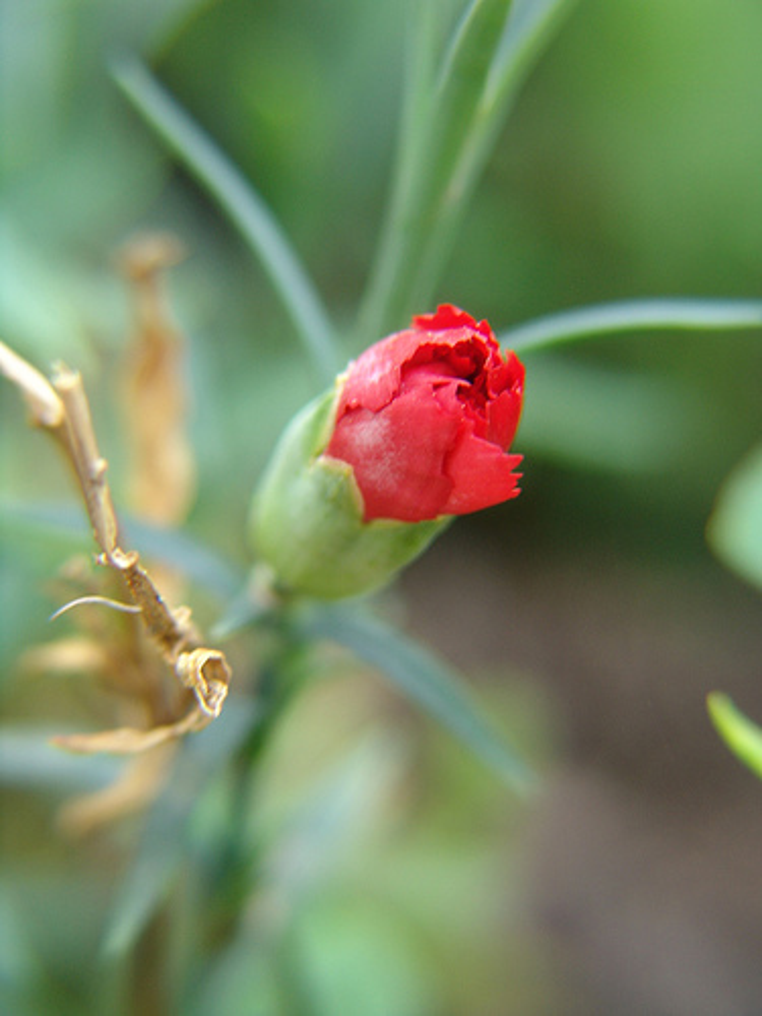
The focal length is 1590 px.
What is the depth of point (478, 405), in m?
0.101
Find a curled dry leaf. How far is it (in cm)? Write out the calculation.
Position in the image: (155, 389)
Opposite edges: (147, 234), (161, 523)
Size in pixels = √((161 - 147)² + (523 - 234)²) = 289 px
Physical size ≈ 2.7 cm
Distance = focal length · physical size / size in pixels = 1590 · 2.7 / 289 = 14.9 cm
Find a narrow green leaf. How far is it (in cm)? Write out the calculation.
Position in the image: (236, 210)
Opposite edges: (127, 59), (338, 368)
Size in pixels = √((338 - 127)² + (368 - 59)²) = 374 px
Physical size ≈ 3.0 cm
Distance = focal length · physical size / size in pixels = 1590 · 3.0 / 374 = 12.8 cm
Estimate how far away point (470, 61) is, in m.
0.112
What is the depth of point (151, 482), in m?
0.154
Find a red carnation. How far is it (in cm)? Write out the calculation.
Position in the image: (431, 419)
Opposite edges: (397, 519), (468, 315)
Size in pixels = √((468 - 397)² + (519 - 315)²) = 216 px
Physical size ≈ 1.4 cm
Distance = focal length · physical size / size in pixels = 1590 · 1.4 / 216 = 10.3 cm
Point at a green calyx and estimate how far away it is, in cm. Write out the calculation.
Position in the image: (326, 519)
Opposite edges: (279, 441), (368, 592)
Size in pixels = √((368 - 279)² + (592 - 441)²) = 175 px
Physical size ≈ 1.2 cm
Distance = focal length · physical size / size in pixels = 1590 · 1.2 / 175 = 10.9 cm
